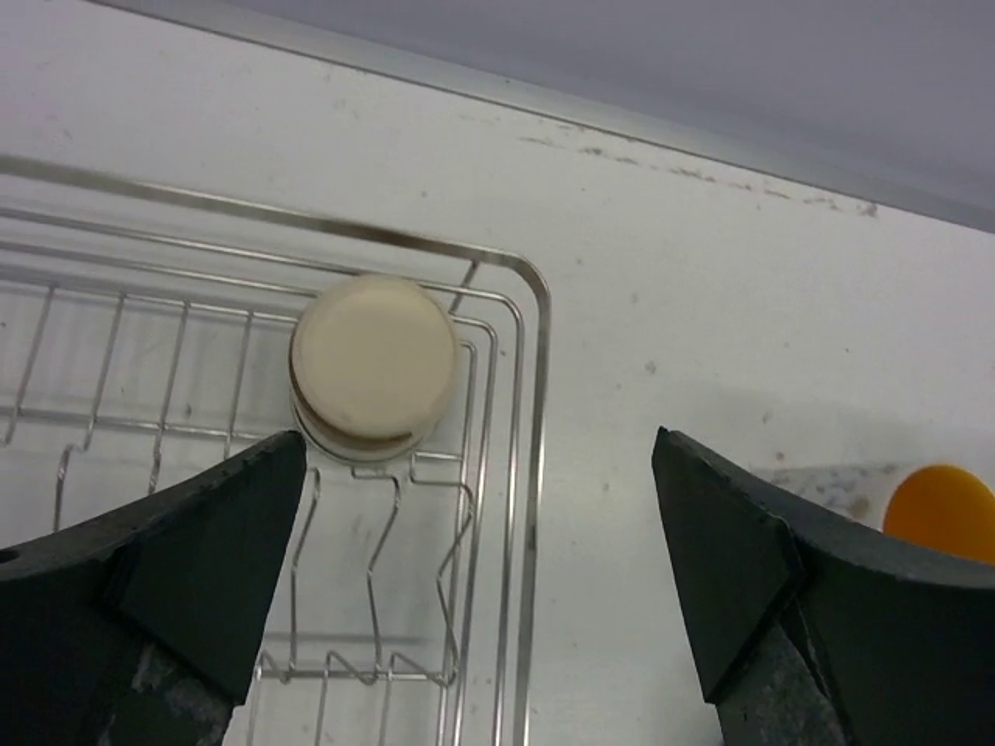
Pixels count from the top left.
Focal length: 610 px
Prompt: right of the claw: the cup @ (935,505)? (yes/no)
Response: Yes

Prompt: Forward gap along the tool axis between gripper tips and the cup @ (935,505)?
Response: About 7 cm

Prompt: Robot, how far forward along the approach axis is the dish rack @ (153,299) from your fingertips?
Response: About 16 cm

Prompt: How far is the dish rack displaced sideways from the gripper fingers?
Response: Left: 18 cm

